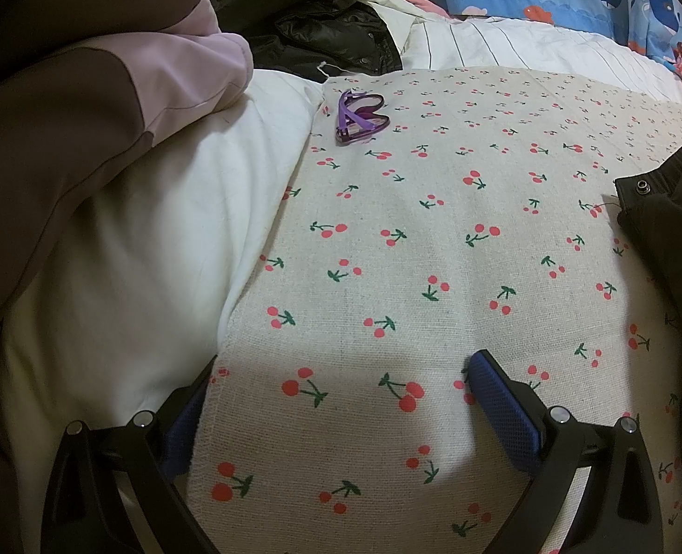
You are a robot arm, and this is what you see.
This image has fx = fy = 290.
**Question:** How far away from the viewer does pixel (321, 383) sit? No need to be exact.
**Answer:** around 10 cm

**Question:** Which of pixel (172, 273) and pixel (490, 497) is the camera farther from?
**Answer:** pixel (172, 273)

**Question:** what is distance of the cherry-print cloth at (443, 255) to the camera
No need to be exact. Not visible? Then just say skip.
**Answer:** around 12 cm

